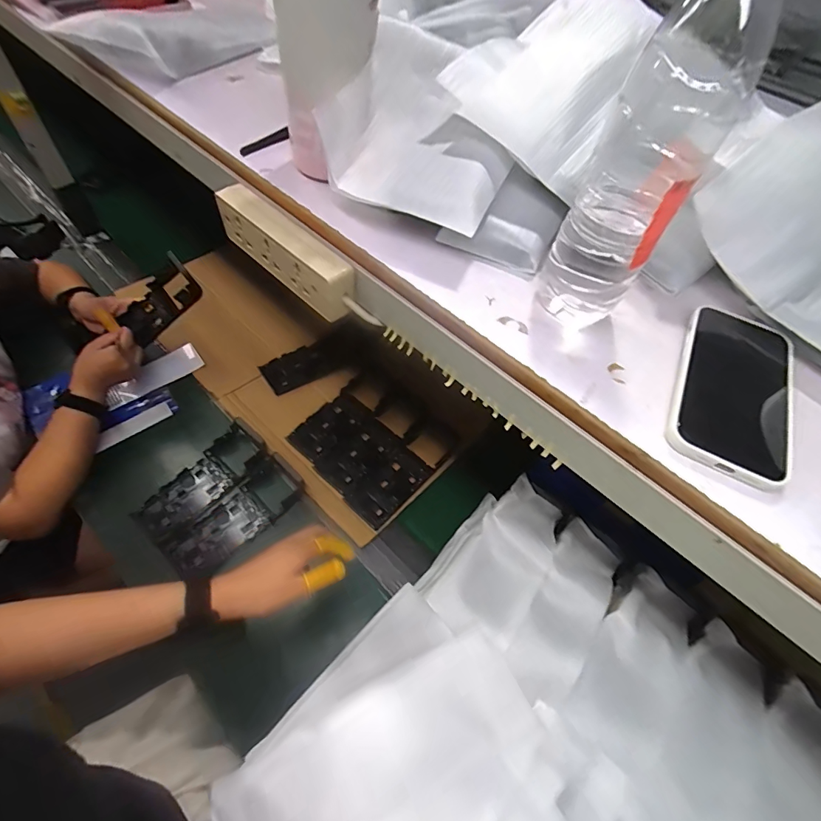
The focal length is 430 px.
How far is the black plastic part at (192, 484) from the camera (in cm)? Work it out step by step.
Opposite edges: (147, 533), (255, 438)
Physical size ~ 23.7 cm
Apparent size = sqrt((255 - 147)**2 + (533 - 438)**2) = 144 px
Depth = focal length * physical size / apparent size = 430 * 23.7 / 144 = 70.8 cm
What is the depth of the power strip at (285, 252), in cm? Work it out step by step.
Opposite edges: (217, 191), (348, 301)
Physical size ~ 16.4 cm
Apparent size = sqrt((348 - 217)**2 + (301 - 191)**2) = 171 px
Depth = focal length * physical size / apparent size = 430 * 16.4 / 171 = 41.2 cm
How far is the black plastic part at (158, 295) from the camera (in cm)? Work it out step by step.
Opposite edges: (119, 325), (184, 266)
Physical size ~ 15.5 cm
Apparent size = sqrt((184 - 119)**2 + (325 - 266)**2) = 88 px
Depth = focal length * physical size / apparent size = 430 * 15.5 / 88 = 75.7 cm
